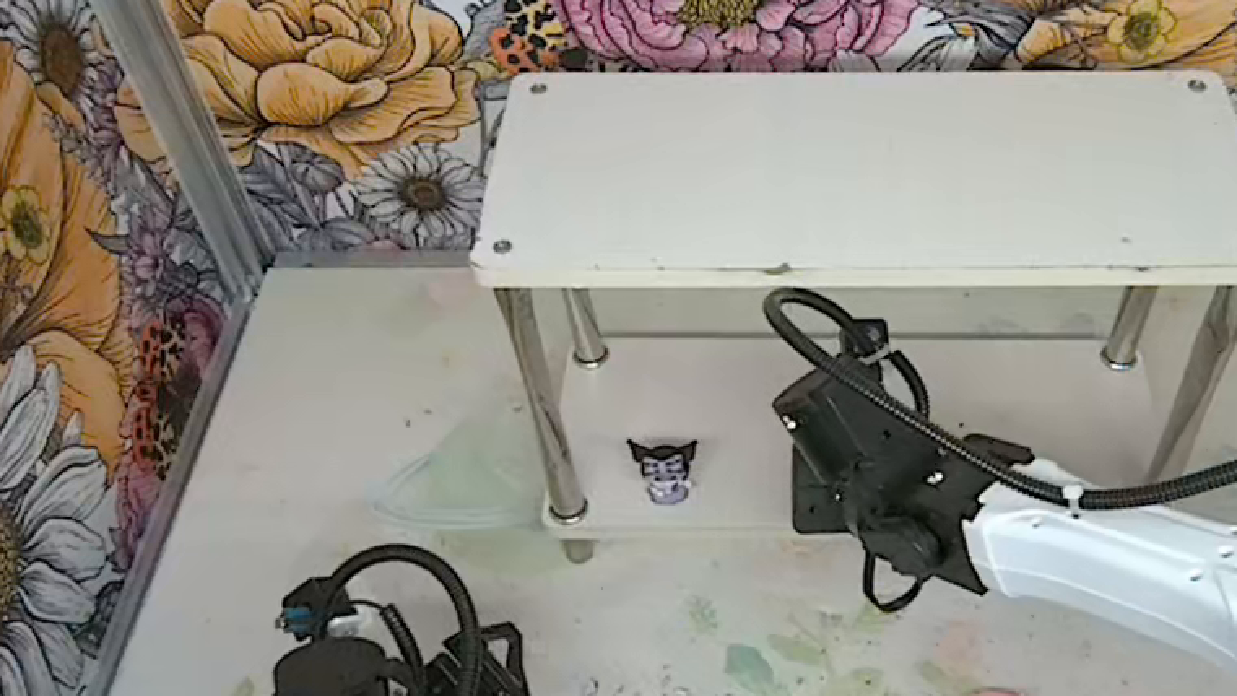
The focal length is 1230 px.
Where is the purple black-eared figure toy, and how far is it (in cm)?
(667, 470), 92.7 cm
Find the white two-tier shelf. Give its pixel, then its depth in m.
(585, 189), 0.796 m
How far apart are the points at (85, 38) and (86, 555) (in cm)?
41.1
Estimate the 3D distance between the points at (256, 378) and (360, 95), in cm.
27.6
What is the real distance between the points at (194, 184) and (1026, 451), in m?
0.856
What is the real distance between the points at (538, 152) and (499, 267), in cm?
10.7
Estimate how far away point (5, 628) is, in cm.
88.2
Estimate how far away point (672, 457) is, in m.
0.930
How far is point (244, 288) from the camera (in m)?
1.241
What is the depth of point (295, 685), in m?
0.633
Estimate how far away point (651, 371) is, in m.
1.074
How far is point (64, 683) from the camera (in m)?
0.951
